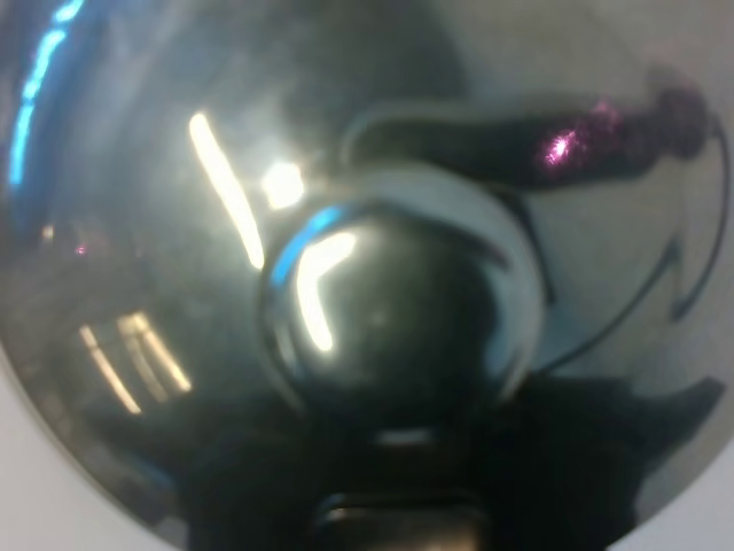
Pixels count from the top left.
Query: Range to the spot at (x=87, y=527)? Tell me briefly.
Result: Maybe 255 millimetres.
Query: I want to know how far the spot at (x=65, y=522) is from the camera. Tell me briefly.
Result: Close to 253 millimetres.
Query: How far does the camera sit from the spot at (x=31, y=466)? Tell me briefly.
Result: Around 248 millimetres.
